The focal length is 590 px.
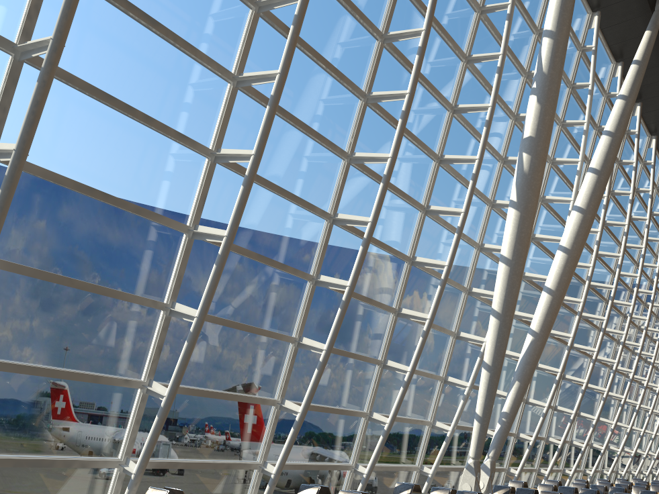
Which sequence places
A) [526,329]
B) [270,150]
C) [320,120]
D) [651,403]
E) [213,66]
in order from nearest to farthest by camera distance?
[213,66]
[270,150]
[320,120]
[526,329]
[651,403]

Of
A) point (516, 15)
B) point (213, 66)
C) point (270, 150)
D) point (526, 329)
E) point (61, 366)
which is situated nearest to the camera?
point (61, 366)

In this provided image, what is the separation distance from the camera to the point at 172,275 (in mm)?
8231

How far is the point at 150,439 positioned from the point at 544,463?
55.7 feet

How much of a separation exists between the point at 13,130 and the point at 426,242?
27.8 feet

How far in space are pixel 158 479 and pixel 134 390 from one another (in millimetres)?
1515

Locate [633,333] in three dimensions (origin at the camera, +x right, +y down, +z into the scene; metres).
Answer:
(13.61, 3.87, 26.37)

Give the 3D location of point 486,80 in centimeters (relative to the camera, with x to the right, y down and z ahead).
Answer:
(353, -371, 1381)

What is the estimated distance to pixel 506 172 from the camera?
15282mm

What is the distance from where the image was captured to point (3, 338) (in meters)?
6.64

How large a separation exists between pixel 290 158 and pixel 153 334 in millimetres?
3557

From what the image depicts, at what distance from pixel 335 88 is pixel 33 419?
22.5 ft

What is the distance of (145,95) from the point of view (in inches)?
303

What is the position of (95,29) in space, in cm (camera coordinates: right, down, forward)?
(-272, -251, 716)

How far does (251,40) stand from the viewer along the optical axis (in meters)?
8.78

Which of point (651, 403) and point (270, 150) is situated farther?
point (651, 403)

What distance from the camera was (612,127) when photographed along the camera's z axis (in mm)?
15608

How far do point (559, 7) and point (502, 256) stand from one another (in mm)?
4947

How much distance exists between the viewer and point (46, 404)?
7052mm

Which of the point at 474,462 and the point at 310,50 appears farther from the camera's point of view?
the point at 474,462

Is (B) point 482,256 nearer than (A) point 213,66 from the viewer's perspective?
No

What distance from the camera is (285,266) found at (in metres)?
9.72

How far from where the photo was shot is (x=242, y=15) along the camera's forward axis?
28.6 ft
